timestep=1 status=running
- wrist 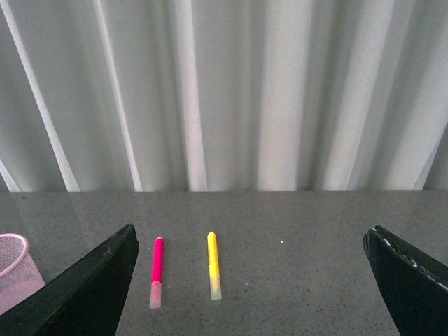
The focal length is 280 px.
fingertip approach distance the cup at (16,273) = 159 mm.
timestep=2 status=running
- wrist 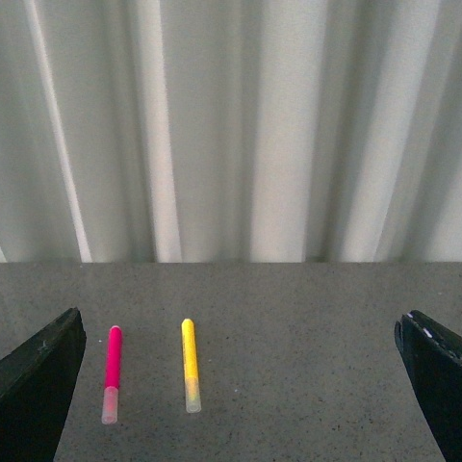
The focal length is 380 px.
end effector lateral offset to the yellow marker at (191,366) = Left by 24 mm.
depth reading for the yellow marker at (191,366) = 441 mm.
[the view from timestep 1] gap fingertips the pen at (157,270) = 376 mm.
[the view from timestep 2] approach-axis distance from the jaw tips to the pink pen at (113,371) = 222 mm.
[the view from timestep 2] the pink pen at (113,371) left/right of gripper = Left.
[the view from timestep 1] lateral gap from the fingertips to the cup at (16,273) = Left by 270 mm.
